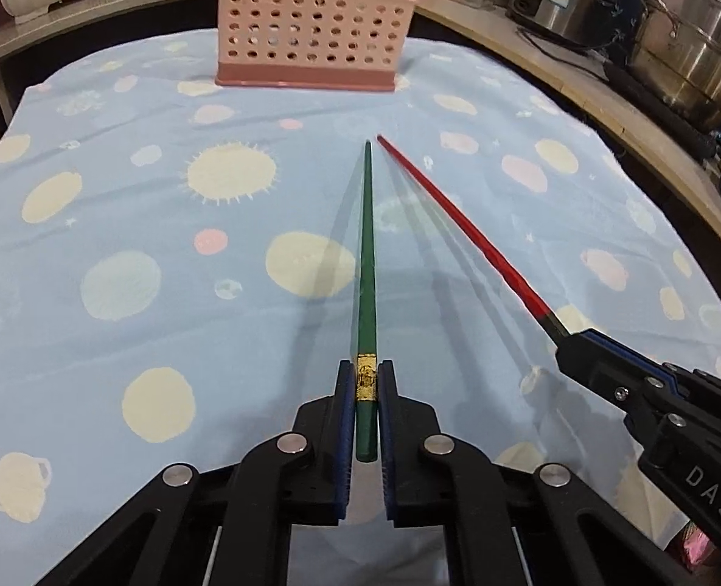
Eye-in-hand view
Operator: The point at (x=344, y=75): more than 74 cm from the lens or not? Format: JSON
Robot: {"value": false}
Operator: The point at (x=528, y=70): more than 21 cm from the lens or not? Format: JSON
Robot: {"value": true}
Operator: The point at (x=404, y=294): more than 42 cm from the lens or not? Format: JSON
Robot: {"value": false}
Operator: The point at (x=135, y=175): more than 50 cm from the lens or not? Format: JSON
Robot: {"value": false}
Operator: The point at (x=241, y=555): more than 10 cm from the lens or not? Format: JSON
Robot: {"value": false}
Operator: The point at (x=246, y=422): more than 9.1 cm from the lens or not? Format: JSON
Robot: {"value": true}
